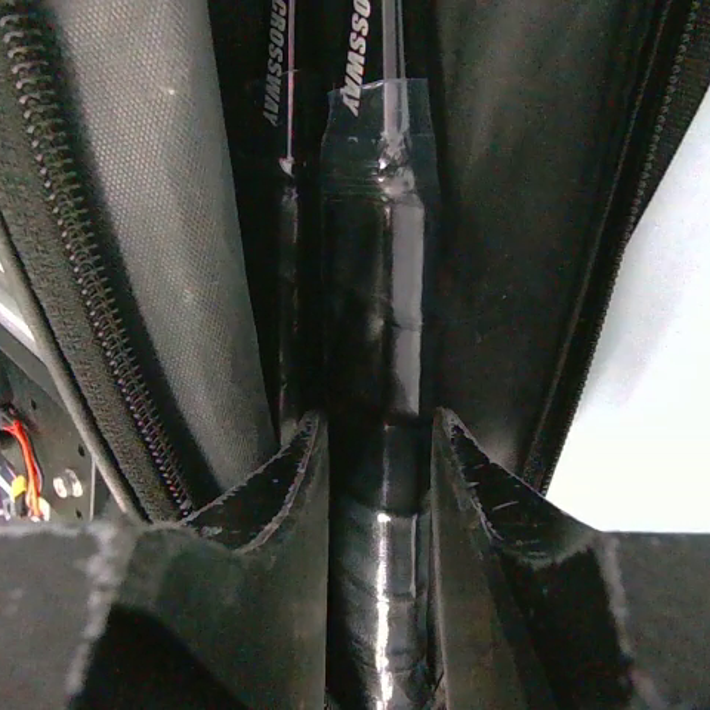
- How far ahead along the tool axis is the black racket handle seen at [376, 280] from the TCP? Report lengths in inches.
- 0.6 inches.
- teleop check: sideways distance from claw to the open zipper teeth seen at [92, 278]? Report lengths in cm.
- Left 5.0 centimeters.
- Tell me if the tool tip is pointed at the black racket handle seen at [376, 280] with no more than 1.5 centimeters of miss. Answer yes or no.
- No.
